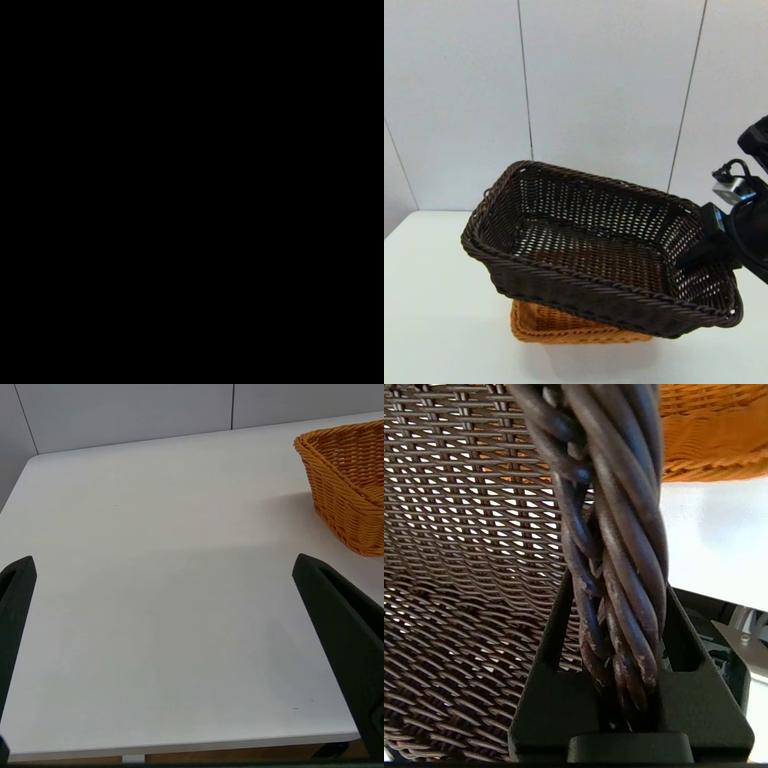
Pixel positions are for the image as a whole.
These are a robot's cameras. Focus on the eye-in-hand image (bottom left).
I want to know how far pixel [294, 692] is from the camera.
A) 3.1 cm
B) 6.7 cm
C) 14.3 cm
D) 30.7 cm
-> D) 30.7 cm
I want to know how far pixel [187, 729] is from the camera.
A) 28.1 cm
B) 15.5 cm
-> A) 28.1 cm
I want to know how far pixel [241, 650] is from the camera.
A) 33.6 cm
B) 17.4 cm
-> A) 33.6 cm
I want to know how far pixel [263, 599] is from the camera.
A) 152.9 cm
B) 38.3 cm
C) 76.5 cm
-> B) 38.3 cm
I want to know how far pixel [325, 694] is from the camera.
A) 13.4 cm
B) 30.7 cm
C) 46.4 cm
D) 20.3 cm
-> B) 30.7 cm
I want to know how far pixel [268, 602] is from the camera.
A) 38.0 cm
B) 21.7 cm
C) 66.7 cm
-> A) 38.0 cm
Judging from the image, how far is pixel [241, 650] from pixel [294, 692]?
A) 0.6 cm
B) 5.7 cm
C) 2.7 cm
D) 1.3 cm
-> B) 5.7 cm
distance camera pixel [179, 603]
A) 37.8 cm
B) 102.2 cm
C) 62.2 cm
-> A) 37.8 cm
